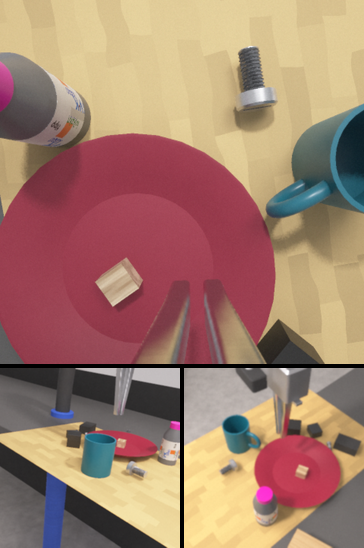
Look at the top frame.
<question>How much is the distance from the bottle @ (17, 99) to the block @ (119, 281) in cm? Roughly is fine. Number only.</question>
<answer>14</answer>
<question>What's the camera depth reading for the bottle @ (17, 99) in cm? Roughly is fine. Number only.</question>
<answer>18</answer>
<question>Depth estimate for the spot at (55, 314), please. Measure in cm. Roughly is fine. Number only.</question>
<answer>26</answer>
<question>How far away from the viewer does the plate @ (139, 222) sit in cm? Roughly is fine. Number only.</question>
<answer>26</answer>
